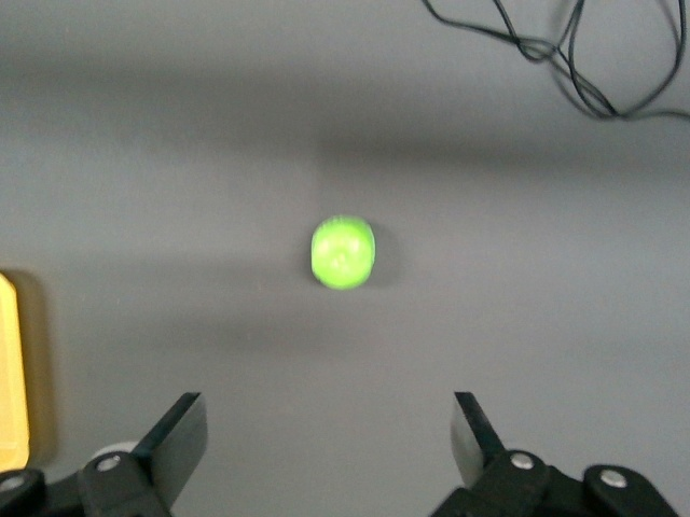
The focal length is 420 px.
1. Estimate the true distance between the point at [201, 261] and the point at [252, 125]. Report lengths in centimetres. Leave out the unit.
16.6
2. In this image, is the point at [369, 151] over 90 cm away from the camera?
No.
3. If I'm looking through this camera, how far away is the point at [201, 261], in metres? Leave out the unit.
0.484
